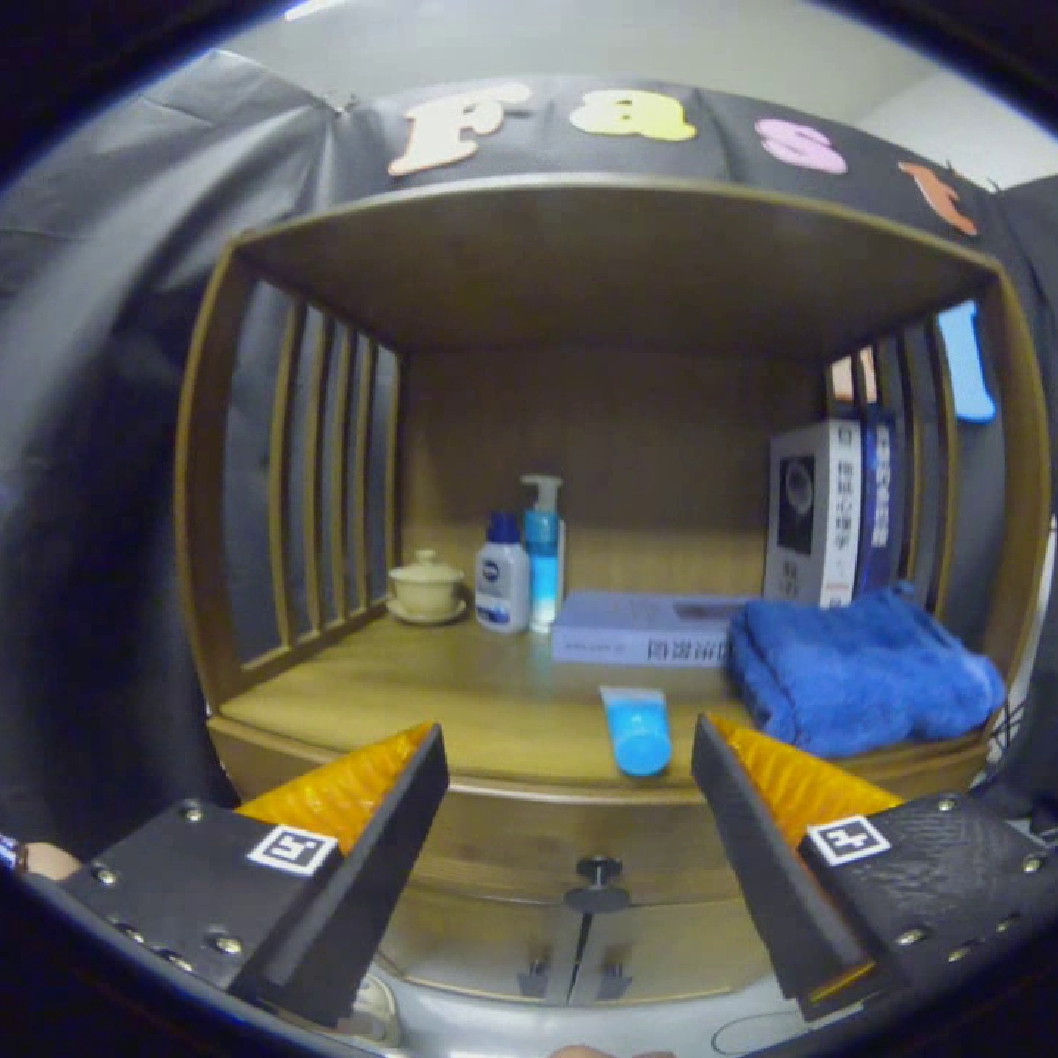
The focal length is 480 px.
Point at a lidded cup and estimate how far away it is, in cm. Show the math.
Pixel: (426, 585)
Opposite edges: (388, 587), (466, 587)
Size in pixels = 466 - 388 = 78 px
Physical size: about 8.7 cm
Distance = focal length * physical size / size in pixels = 480 * 8.7 / 78 = 53.5 cm
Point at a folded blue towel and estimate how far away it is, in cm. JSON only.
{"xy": [858, 664], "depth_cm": 25.5}
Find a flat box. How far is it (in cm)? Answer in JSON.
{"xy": [645, 628], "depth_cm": 42.3}
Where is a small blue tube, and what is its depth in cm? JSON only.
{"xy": [637, 729], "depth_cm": 23.5}
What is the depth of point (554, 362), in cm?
55.6
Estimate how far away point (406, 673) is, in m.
0.37
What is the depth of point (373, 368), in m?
0.47
